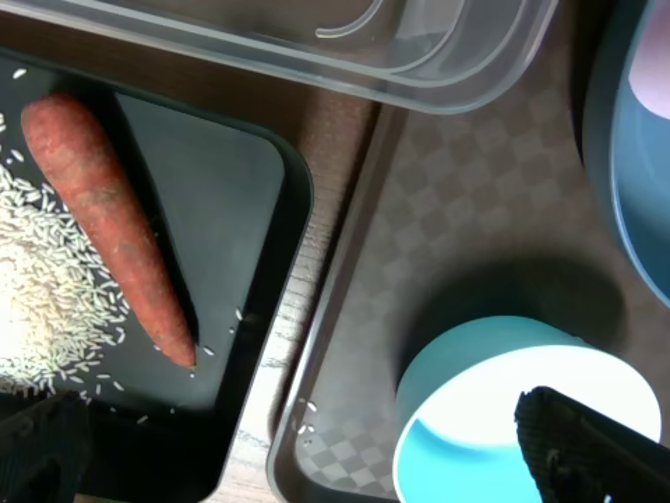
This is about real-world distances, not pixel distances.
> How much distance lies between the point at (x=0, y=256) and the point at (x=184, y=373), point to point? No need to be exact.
102mm
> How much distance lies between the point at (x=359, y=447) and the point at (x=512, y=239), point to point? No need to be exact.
142mm
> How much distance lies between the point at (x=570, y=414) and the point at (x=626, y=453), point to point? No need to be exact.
13mm
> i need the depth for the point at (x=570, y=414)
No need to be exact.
81mm
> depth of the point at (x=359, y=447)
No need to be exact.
259mm
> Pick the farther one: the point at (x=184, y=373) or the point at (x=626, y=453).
the point at (x=184, y=373)
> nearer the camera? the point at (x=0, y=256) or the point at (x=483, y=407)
the point at (x=0, y=256)
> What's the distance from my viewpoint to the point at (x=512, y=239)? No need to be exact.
220mm
